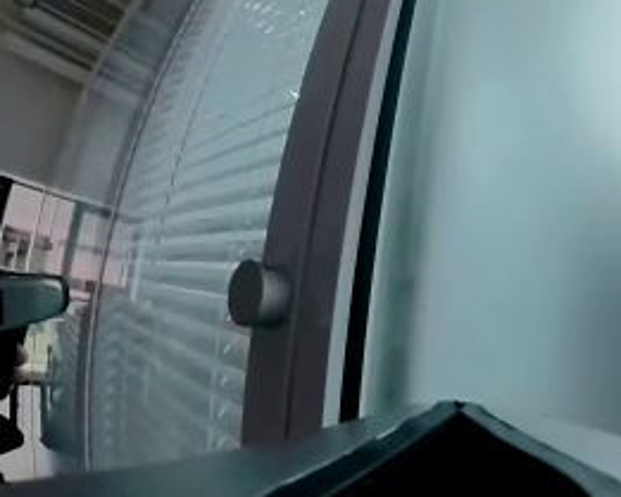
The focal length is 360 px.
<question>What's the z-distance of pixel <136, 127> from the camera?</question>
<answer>Estimated at 21.9 in.</answer>
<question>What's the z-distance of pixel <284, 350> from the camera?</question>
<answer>Estimated at 6.9 in.</answer>
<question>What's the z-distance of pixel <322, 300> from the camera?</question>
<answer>Estimated at 6.5 in.</answer>
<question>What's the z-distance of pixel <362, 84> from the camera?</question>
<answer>Estimated at 6.9 in.</answer>
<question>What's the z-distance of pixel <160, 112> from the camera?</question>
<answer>Estimated at 20.0 in.</answer>
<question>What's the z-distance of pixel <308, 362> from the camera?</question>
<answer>Estimated at 6.5 in.</answer>
